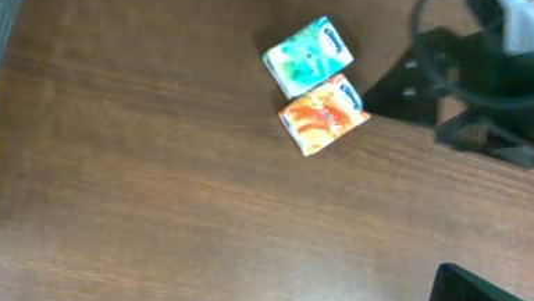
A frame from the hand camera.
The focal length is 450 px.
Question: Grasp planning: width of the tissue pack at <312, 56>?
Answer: 5.3 centimetres

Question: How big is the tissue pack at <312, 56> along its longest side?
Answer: 7.6 centimetres

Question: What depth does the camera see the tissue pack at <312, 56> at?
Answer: 45.2 centimetres

